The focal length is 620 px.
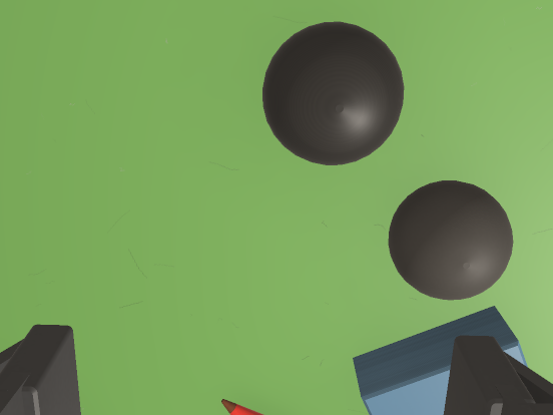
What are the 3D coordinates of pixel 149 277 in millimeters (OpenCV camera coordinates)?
(-48, 26, 235)

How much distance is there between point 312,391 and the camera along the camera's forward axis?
254mm

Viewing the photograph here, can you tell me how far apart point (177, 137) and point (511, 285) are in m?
0.136

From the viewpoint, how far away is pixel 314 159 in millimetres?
187

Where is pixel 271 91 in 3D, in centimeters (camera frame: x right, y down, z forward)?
(-0.1, -3.3, 18.0)

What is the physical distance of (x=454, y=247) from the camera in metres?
0.190

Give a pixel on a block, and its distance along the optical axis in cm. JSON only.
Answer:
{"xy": [420, 382], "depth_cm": 22.0}

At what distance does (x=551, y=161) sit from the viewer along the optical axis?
0.221 metres

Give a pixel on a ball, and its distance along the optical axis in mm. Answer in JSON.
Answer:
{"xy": [333, 93], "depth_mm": 170}

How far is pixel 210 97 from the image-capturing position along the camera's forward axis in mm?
213

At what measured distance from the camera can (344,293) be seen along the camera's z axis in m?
0.238

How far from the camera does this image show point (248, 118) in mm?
215

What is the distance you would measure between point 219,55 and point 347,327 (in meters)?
0.113

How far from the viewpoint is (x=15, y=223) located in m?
0.228
